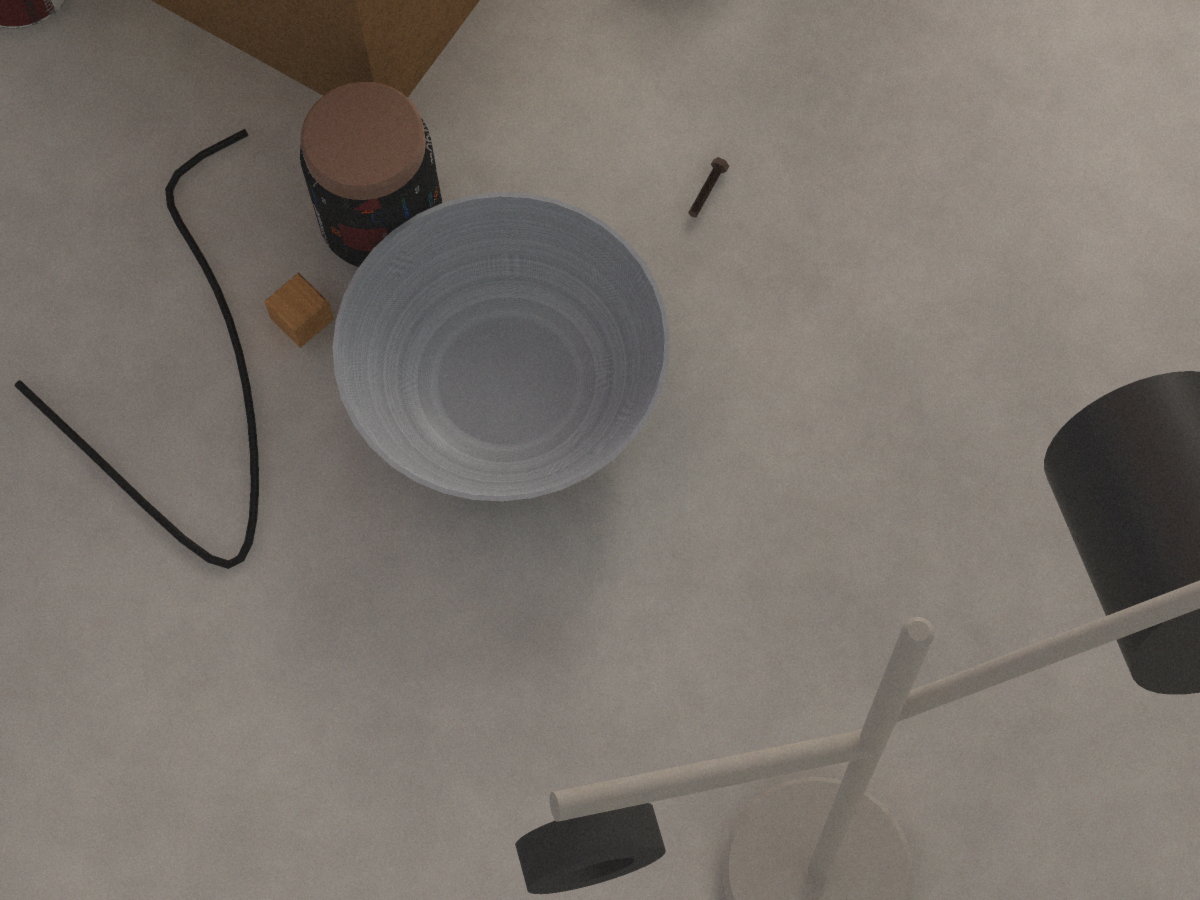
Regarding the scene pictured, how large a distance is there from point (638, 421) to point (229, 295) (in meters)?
0.27

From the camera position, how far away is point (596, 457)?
1.23 m

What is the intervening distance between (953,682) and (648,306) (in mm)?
455

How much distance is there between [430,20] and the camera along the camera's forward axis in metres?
1.32

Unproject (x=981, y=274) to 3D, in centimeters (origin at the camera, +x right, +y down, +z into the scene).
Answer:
(22.6, -10.4, 130.4)

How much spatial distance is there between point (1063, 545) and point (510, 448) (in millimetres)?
319

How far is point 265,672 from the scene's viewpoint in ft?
4.01

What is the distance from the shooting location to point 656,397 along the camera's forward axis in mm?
1215

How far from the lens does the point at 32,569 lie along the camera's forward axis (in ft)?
4.09

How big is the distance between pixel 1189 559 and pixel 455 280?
22.59 inches

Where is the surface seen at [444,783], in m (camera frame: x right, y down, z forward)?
(-0.085, 0.182, 1.200)

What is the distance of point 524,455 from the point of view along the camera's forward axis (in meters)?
1.26

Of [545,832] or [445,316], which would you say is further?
[445,316]

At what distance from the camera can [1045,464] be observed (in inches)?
35.34

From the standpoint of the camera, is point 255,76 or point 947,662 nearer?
point 947,662

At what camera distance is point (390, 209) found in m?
1.24

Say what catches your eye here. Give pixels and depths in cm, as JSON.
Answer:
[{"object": "block", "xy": [299, 310], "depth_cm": 127.3}]
